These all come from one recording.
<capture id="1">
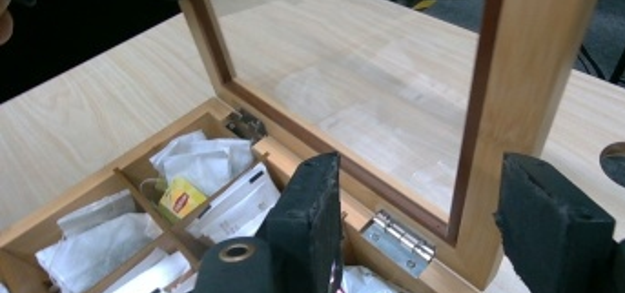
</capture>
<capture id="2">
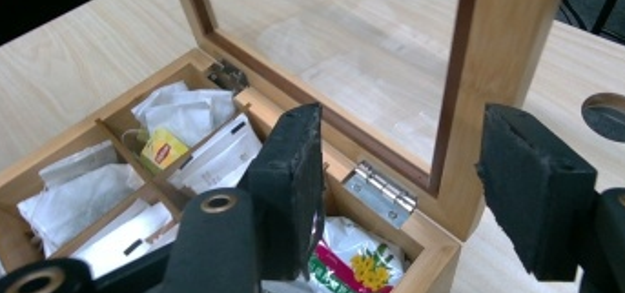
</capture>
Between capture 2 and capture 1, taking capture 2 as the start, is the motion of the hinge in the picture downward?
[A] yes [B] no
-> [A]
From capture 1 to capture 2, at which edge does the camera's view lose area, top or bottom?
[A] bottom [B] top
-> [B]
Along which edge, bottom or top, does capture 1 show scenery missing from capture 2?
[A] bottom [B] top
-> [B]
